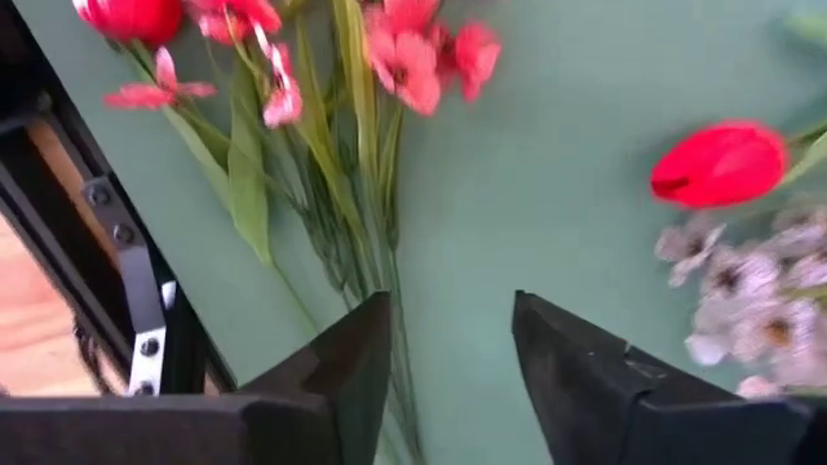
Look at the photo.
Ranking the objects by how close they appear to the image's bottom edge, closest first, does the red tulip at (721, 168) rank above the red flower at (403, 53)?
yes

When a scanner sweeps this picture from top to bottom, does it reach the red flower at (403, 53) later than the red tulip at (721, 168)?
no

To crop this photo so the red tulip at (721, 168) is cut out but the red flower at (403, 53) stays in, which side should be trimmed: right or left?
right

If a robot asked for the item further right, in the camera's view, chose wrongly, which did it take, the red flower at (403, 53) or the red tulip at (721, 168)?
the red flower

